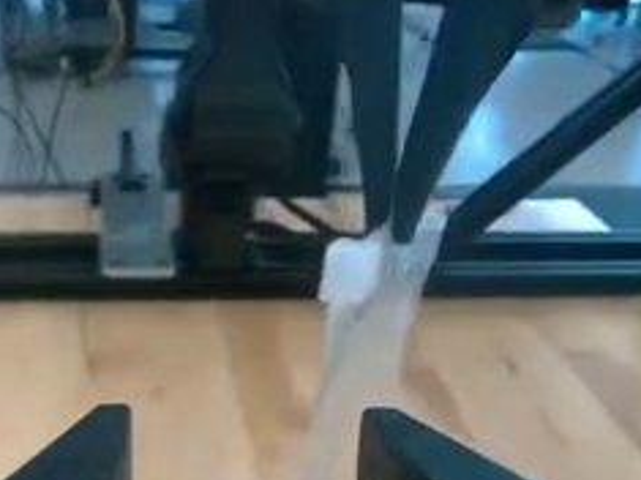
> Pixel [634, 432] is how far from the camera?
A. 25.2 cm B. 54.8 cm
B
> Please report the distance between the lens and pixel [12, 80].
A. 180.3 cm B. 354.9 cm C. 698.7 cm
B
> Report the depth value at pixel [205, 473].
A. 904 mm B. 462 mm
B
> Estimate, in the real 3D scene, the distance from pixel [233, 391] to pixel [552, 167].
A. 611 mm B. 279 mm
B
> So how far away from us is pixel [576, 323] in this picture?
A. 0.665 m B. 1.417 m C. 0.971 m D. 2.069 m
A
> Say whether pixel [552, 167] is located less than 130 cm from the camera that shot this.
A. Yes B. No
A
